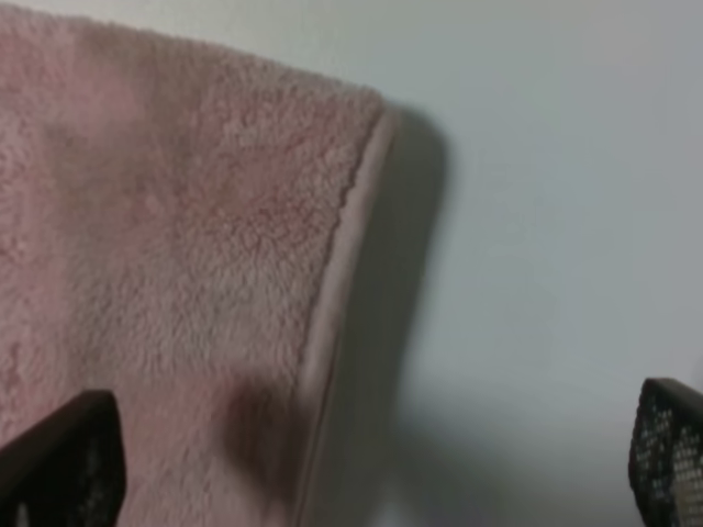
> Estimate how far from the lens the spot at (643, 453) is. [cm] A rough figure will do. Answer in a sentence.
From the viewpoint of this photo, the spot at (643, 453) is 12 centimeters away.
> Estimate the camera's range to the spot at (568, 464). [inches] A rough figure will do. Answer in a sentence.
From the lens, the spot at (568, 464) is about 6 inches away.
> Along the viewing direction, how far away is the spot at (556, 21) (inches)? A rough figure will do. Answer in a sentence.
The depth of the spot at (556, 21) is 6 inches.
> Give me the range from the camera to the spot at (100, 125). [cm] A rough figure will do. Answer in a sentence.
The spot at (100, 125) is at a depth of 15 centimeters.
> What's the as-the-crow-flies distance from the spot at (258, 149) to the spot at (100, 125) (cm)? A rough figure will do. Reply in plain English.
Straight-line distance, the spot at (258, 149) to the spot at (100, 125): 4 centimeters.
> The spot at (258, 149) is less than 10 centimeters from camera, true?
No.
